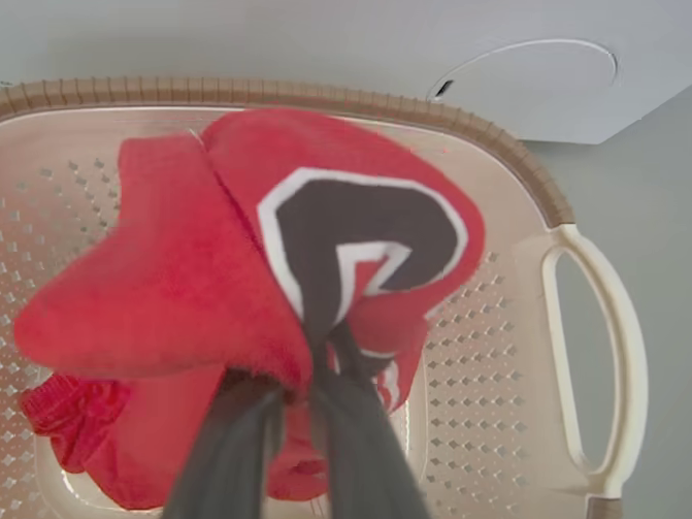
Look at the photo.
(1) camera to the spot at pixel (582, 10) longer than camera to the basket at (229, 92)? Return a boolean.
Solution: true
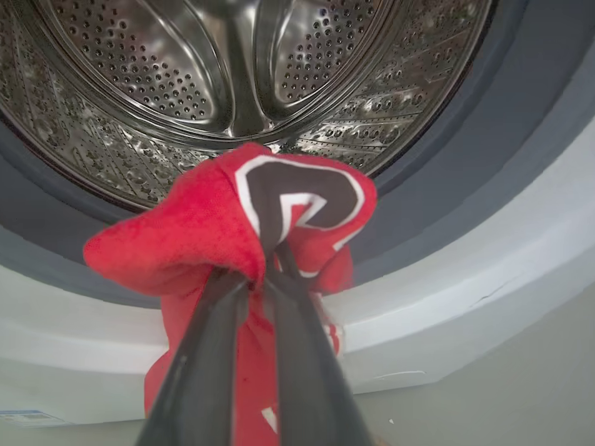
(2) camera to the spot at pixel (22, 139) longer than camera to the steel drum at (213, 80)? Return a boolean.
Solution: false
